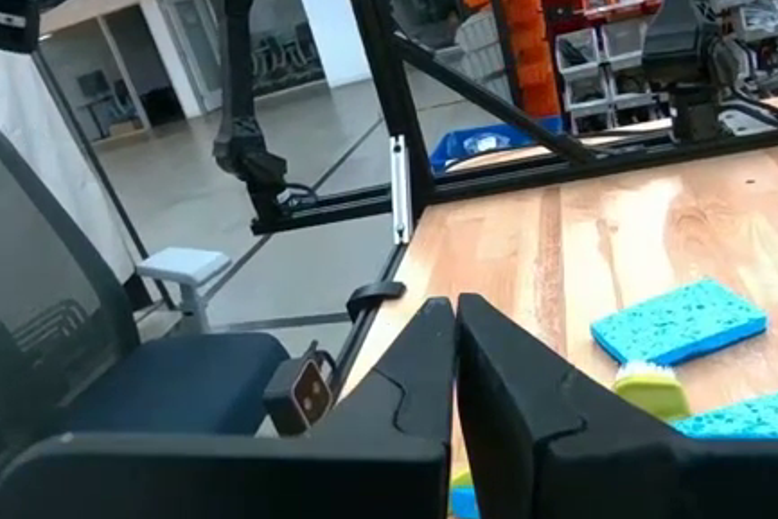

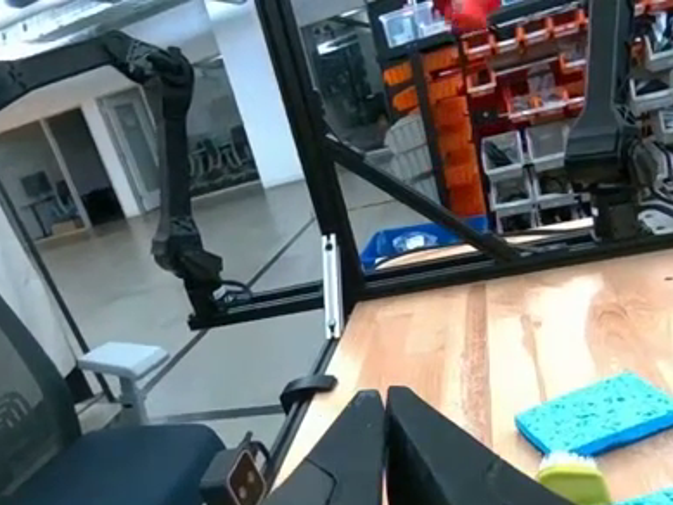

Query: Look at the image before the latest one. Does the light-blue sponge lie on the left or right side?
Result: right
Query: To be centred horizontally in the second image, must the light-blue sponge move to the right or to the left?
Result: left
